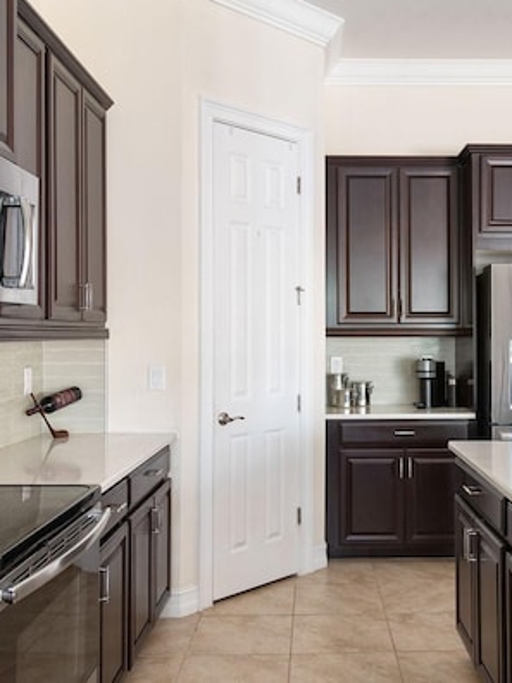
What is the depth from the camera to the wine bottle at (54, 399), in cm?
322.7
